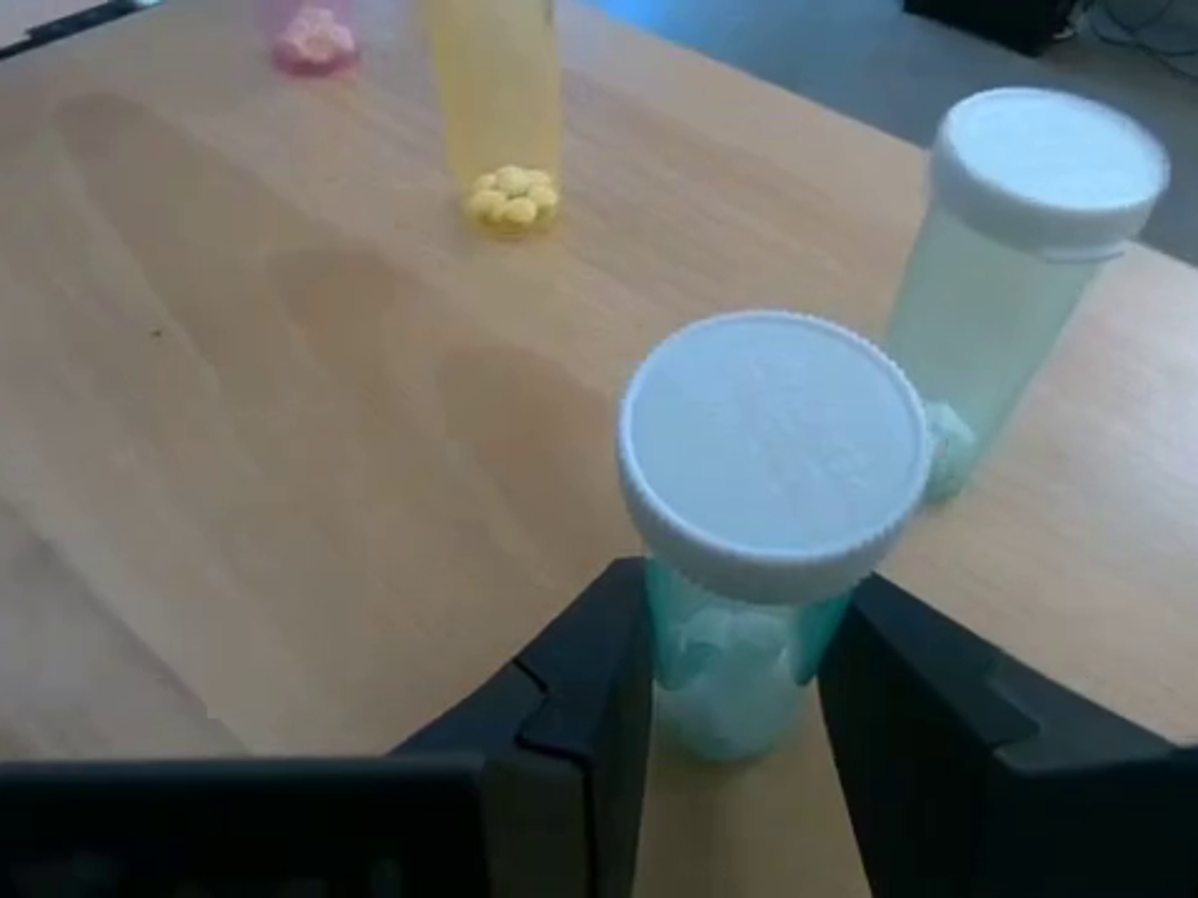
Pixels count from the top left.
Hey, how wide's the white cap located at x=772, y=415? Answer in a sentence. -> From the image, the width of the white cap located at x=772, y=415 is estimated at 1.0 inches.
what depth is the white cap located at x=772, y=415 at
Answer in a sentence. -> In camera coordinates, the white cap located at x=772, y=415 has a depth of 2.7 inches.
